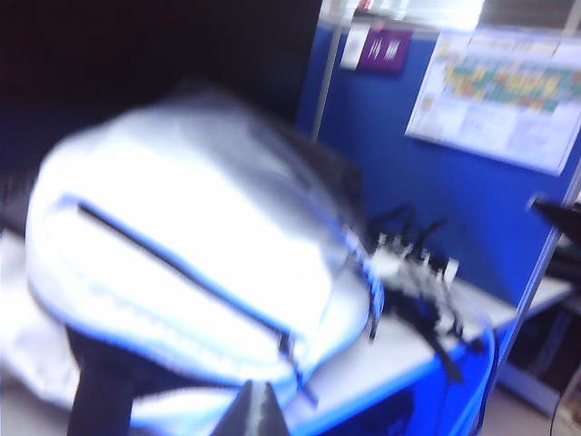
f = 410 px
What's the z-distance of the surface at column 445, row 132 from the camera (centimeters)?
82.1 centimeters.
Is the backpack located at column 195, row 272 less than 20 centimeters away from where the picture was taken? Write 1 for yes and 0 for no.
0
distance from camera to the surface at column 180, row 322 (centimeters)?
30.3 centimeters.
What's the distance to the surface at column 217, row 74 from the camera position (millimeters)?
679 millimeters.
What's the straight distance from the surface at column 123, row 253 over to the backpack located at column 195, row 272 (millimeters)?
54 millimeters.
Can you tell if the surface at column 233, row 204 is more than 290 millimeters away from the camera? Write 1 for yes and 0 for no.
1
